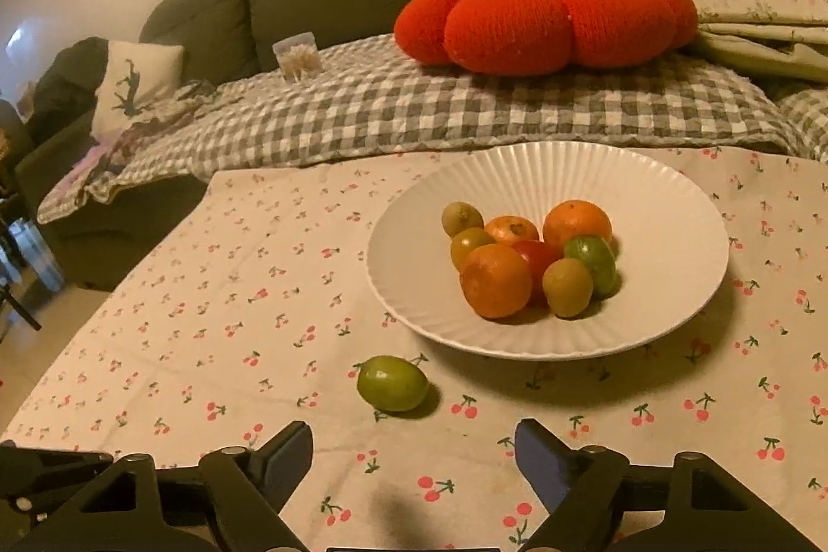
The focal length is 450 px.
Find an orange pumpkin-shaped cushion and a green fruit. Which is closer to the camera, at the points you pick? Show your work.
Orange pumpkin-shaped cushion: at (544, 21), depth: about 32.5 cm
Green fruit: at (392, 384), depth: about 21.2 cm
Comparison: 21.2 < 32.5
Closer to the camera: green fruit
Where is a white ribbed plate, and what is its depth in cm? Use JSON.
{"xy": [681, 196], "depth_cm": 23.5}
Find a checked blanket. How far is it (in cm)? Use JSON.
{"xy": [473, 107], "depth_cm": 40.3}
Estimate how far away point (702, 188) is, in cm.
29.0
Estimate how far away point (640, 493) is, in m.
0.079
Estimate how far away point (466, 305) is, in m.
0.239
